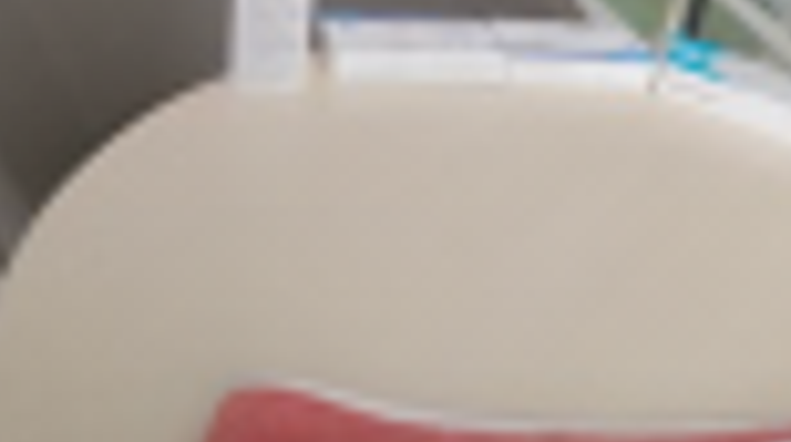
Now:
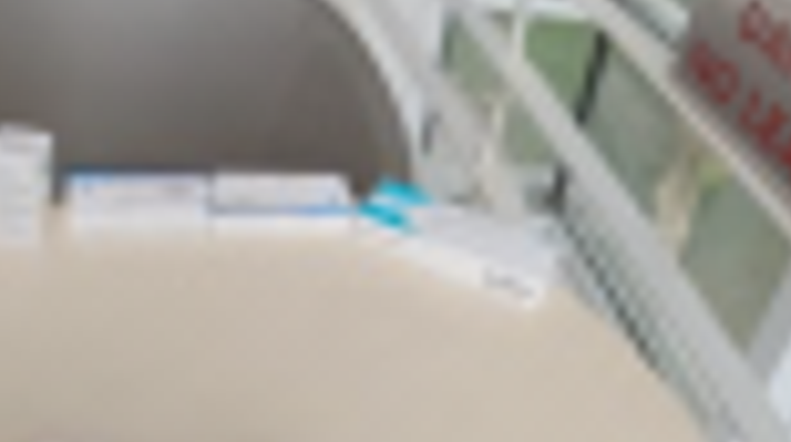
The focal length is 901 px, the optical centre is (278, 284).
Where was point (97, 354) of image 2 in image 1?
[423, 206]
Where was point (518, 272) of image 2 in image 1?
out of view
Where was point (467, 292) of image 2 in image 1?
out of view
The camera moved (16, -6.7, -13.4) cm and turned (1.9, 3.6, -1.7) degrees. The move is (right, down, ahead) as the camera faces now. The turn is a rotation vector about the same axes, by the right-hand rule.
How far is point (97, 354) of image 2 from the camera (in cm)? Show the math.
Same point in image 1: (423, 206)
Lens distortion: small
Corrected for the turn = (423, 206) rotated by (-1.9, -3.6, 1.7) degrees = (367, 240)
Parallax in x = 367 - 97 = 270 px
Pixels from centre = 367 - 278 = 89 px
Depth = (focal length * move right - pixels from centre * move ahead) / parallax = (901 * 16 - 89 * (-13.4)) / 270 = (14416 - (-1192.6)) / 270 = 15608.6 / 270 = 57.8 cm
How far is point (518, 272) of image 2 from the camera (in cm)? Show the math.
Same point in image 1: out of view, so can't triangulate
Depth: about 66.5 cm
